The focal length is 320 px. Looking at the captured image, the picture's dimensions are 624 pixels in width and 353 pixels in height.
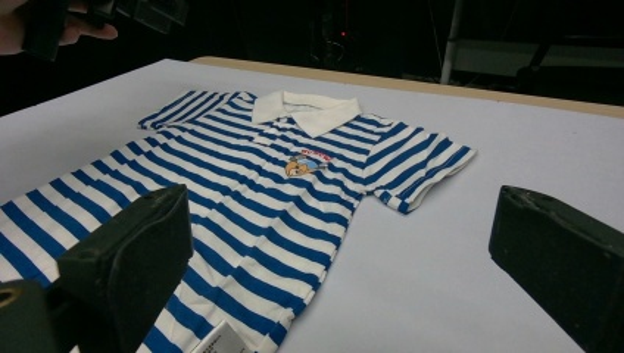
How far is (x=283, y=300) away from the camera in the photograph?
0.619 ft

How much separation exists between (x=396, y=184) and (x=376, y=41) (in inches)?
63.72

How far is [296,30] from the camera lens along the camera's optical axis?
1724 millimetres

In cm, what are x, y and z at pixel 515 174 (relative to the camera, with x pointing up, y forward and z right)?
(0.2, 27.1, 17.4)

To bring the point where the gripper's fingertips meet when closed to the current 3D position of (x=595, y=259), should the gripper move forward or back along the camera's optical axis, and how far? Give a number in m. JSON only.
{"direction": "back", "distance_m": 0.049}

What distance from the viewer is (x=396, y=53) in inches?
67.14

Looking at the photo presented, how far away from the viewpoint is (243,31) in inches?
69.92

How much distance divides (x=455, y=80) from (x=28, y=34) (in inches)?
66.19

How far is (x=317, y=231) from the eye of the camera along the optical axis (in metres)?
0.232

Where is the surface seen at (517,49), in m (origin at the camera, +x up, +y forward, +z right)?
(0.564, 1.409, 0.914)

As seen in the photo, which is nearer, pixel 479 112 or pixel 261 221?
pixel 261 221

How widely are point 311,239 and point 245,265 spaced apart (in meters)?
0.049

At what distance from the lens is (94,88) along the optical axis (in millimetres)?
517

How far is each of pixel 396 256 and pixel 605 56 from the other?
1.349m

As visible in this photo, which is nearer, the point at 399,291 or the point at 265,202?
the point at 399,291

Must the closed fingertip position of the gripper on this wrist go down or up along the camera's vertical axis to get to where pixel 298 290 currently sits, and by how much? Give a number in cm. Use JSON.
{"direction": "down", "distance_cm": 6.3}

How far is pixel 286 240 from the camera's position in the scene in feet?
0.745

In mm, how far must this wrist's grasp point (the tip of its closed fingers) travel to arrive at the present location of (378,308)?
104

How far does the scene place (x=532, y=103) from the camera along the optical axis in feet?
1.392

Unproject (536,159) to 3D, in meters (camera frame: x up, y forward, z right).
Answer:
(0.015, 0.285, 0.202)

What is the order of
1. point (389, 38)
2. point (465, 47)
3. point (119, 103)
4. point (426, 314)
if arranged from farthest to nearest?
1. point (389, 38)
2. point (465, 47)
3. point (119, 103)
4. point (426, 314)

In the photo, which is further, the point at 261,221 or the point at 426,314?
the point at 261,221

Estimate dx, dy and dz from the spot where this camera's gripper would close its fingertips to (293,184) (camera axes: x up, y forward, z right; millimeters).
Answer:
(-1, 164, -24)

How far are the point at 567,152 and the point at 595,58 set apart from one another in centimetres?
115.7

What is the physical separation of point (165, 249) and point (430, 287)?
6.57 inches

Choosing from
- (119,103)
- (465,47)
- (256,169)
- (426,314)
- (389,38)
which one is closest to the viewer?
(426,314)

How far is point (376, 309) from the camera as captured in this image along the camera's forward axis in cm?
18.3
